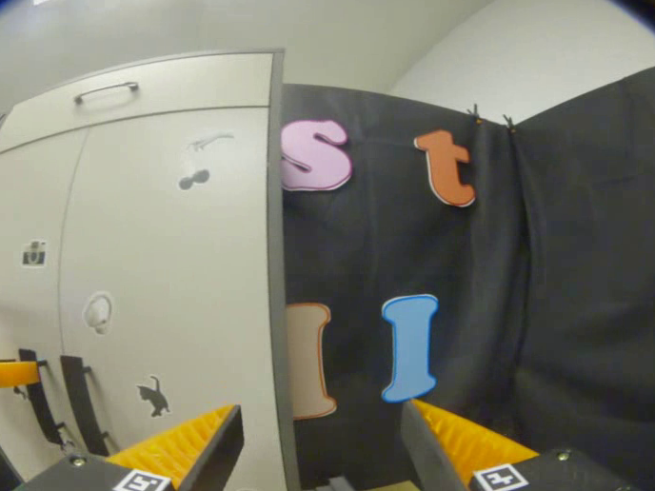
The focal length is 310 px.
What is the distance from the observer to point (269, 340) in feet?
0.975

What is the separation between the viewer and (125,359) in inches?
10.08

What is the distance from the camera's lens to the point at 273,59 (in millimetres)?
382

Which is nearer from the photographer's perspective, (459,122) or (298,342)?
(298,342)

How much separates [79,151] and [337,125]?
2.010 ft

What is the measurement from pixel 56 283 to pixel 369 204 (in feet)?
2.115

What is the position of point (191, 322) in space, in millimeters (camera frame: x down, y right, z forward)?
(87, -141, 283)

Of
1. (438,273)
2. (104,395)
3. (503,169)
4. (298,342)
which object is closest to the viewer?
(104,395)

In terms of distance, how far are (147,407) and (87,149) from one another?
37.4 cm

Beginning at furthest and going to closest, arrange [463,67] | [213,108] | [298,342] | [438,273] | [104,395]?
[463,67] > [438,273] > [298,342] > [213,108] > [104,395]

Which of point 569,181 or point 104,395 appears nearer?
point 104,395

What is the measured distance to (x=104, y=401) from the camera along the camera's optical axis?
0.773 feet

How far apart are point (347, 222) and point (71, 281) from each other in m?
0.563

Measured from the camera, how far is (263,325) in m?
0.298

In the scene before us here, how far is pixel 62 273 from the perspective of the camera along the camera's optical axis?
0.839ft

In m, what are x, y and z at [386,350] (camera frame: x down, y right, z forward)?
(0.278, 0.141, 0.667)

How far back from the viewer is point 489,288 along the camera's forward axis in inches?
28.11

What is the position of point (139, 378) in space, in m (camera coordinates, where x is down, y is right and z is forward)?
(0.158, -0.206, 0.255)

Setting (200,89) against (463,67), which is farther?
(463,67)

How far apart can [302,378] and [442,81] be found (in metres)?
1.888

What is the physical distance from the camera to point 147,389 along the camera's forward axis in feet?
0.835

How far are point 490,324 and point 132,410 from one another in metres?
0.794

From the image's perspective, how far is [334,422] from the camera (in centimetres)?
61.8
